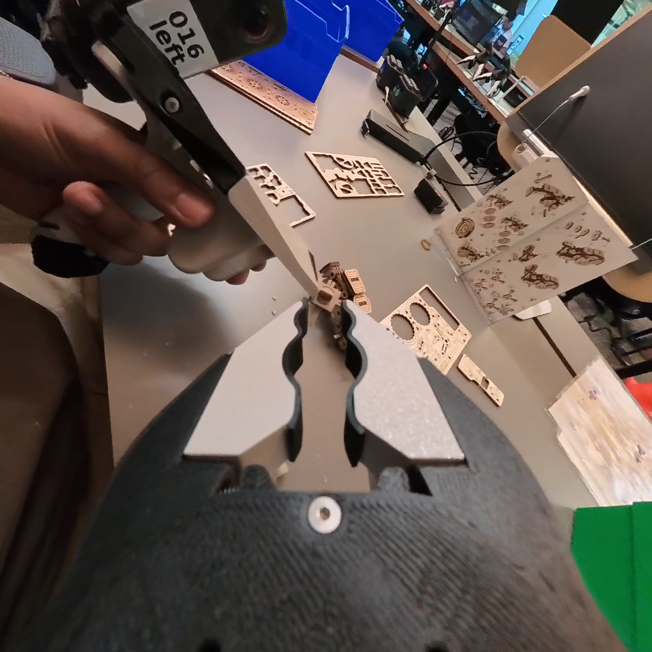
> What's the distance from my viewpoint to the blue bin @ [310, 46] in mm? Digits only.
409
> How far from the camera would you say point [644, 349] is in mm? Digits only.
2562
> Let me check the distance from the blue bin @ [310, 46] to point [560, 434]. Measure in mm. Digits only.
645
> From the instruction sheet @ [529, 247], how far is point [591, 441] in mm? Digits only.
277
